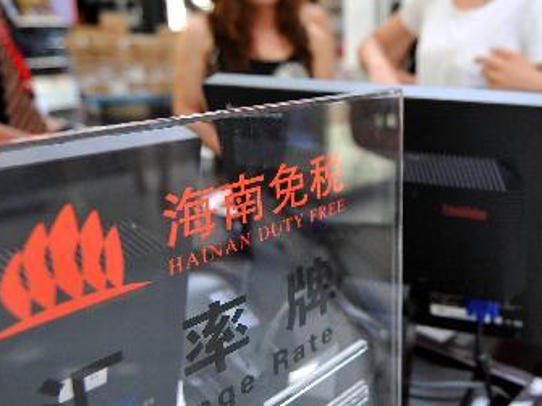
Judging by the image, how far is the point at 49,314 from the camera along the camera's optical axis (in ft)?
1.31

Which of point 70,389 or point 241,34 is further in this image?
point 241,34

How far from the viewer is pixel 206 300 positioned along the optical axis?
471 mm

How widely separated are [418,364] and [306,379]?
0.48m

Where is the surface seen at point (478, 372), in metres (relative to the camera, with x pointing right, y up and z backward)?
(0.31, -0.25, -0.89)

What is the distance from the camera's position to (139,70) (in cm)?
605

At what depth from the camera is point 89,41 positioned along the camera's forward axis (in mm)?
5845

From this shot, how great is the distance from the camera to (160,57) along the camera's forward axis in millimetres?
6082

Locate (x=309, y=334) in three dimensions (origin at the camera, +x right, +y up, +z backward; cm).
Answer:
(4, -11, -56)

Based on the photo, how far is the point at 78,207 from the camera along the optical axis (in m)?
0.40

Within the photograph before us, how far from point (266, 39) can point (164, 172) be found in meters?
1.84

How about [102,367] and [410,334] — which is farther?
[410,334]

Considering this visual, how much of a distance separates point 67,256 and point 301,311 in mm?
214

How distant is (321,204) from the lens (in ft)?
1.79

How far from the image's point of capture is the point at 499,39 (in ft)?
3.98

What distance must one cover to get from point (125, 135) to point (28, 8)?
1080cm

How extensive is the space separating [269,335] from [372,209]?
0.16 m

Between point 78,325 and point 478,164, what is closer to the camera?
point 78,325

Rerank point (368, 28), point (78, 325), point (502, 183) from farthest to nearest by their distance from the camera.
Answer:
1. point (368, 28)
2. point (502, 183)
3. point (78, 325)

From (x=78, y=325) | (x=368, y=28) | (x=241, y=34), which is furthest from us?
(x=368, y=28)

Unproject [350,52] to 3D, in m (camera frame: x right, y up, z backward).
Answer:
(1.36, 2.51, -10.36)

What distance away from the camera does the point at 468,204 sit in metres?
0.80

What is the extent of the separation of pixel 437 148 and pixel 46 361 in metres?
0.56
